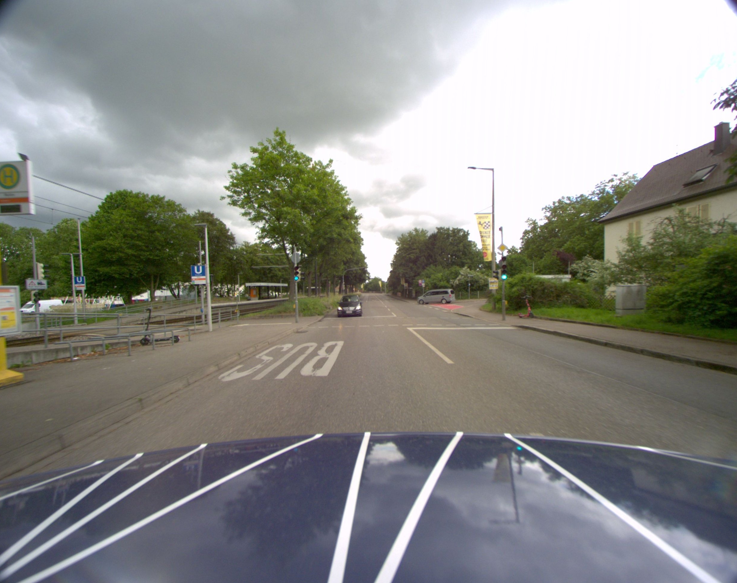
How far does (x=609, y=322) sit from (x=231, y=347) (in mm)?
14086

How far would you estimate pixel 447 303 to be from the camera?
35.9 m

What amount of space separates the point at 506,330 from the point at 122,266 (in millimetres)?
31485

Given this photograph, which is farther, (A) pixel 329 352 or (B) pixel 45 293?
(B) pixel 45 293

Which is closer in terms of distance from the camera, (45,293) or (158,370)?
(158,370)

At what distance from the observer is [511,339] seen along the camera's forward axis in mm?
9687

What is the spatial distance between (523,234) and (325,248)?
68981 mm

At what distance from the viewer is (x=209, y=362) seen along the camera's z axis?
263 inches

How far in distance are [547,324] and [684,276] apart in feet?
16.2

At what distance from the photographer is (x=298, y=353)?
8.02 meters

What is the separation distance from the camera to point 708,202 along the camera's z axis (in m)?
17.1

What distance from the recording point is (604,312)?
43.4ft

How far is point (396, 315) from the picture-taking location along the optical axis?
67.8 feet

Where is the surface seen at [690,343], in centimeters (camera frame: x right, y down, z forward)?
(905, 146, 765)

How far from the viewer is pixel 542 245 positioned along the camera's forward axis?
6514 cm

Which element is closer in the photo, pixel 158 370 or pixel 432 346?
pixel 158 370

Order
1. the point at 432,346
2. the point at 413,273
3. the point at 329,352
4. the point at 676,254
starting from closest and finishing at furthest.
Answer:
the point at 329,352
the point at 432,346
the point at 676,254
the point at 413,273

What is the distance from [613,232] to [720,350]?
72.0 feet

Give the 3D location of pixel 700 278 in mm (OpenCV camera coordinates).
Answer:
(10361, -392, 8519)

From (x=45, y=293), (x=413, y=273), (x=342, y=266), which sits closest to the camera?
(x=342, y=266)

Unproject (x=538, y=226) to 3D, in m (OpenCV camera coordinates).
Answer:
(42.99, -16.14, 69.08)

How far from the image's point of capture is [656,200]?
67.7 ft

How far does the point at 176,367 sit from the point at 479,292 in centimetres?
3896
